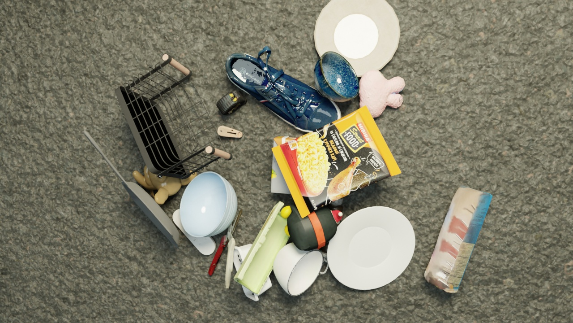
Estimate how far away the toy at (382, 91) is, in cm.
91.5
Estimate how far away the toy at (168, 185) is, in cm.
97.0
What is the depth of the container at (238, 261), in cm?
96.0
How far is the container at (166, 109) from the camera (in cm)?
89.6
